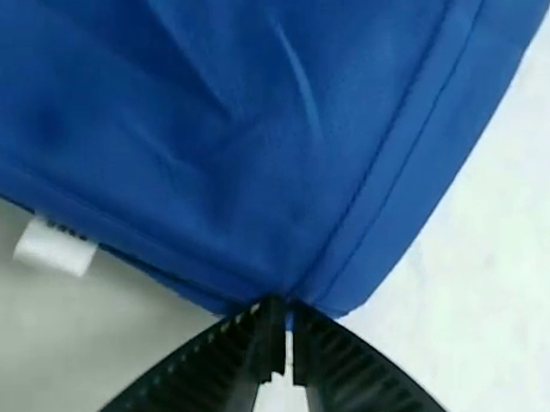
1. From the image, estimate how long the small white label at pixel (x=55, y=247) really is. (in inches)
0.6 inches
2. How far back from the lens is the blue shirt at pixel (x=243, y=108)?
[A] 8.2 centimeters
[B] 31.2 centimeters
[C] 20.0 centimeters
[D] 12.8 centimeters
D
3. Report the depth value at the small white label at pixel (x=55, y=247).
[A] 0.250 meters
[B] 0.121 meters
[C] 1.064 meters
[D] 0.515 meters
B
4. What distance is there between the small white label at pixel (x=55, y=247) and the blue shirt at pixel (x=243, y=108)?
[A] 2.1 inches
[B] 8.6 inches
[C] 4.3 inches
A
